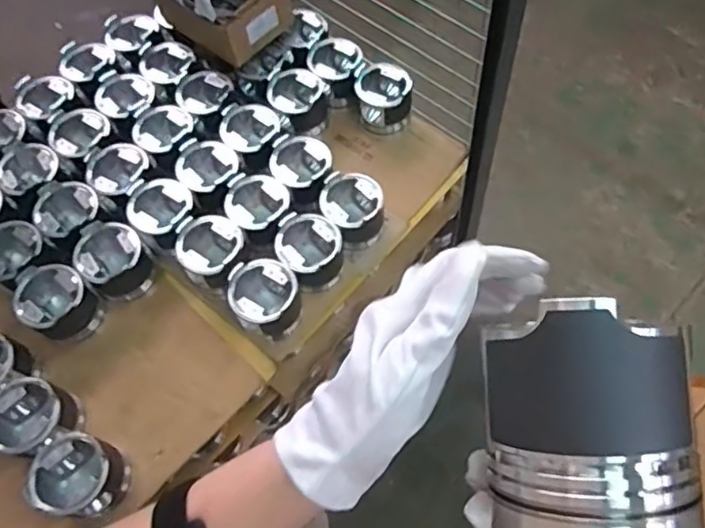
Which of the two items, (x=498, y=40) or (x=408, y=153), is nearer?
(x=498, y=40)

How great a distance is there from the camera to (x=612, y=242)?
5.346 ft

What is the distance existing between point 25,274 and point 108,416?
24.3 centimetres

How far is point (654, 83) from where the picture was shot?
1.859 meters

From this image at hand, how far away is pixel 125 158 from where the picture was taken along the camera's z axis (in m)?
1.046

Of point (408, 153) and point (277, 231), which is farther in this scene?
point (408, 153)

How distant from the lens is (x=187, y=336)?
0.987m

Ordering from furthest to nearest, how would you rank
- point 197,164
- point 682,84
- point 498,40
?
point 682,84 > point 197,164 > point 498,40

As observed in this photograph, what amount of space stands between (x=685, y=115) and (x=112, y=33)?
1596 mm

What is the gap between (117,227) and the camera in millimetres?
978

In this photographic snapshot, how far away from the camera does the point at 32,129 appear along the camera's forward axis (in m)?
1.097

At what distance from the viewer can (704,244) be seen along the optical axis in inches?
63.22

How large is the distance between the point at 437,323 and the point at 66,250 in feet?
2.869

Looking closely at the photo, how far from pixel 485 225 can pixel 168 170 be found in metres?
0.868

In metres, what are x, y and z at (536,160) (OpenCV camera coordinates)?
(0.522, -0.295, 1.693)

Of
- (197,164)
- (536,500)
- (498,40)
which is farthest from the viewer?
(197,164)

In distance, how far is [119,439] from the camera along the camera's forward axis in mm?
940

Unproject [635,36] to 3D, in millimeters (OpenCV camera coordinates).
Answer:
(920, -739, 1908)

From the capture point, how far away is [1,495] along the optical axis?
92.6cm

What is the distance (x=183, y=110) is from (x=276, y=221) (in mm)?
318

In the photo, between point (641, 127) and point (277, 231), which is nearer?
point (277, 231)

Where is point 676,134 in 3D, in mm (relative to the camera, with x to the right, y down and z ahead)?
(970, -388, 1756)

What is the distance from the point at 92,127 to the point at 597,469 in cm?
106.3
